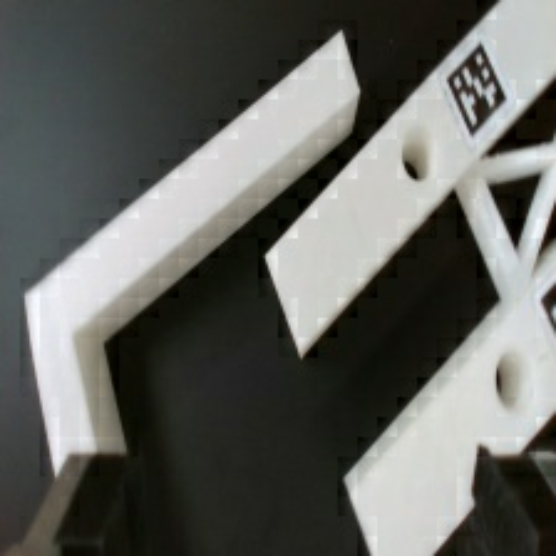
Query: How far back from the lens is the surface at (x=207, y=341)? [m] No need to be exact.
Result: 0.21 m
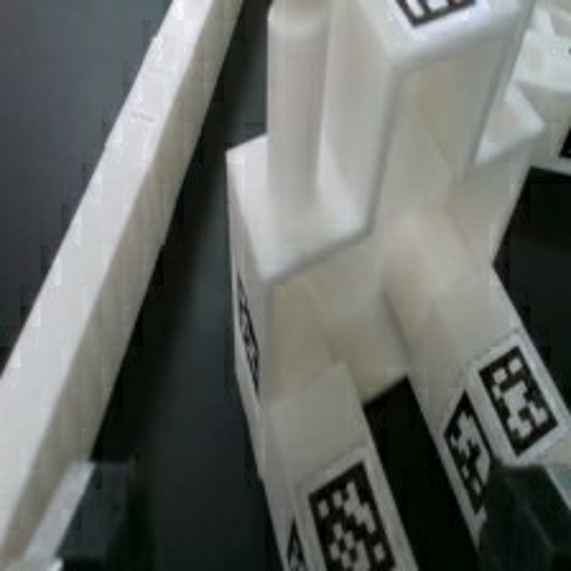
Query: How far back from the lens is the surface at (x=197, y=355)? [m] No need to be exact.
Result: 0.18 m
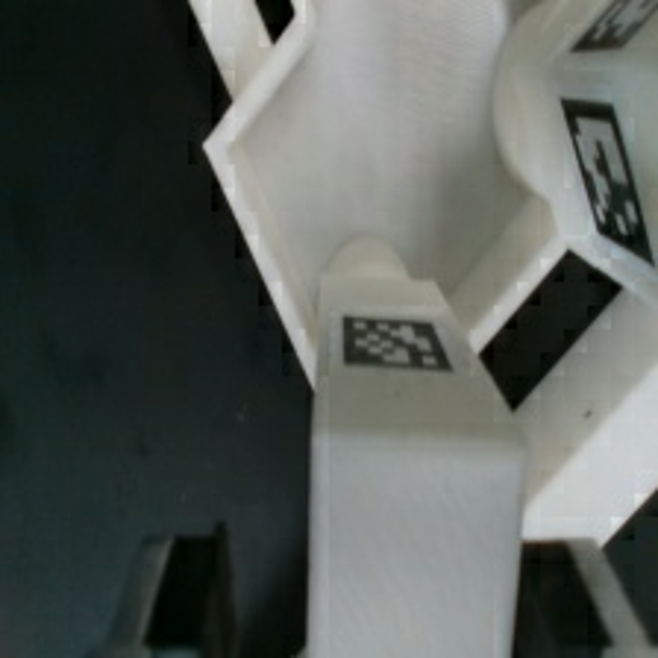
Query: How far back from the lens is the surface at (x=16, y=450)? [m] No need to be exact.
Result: 0.17 m
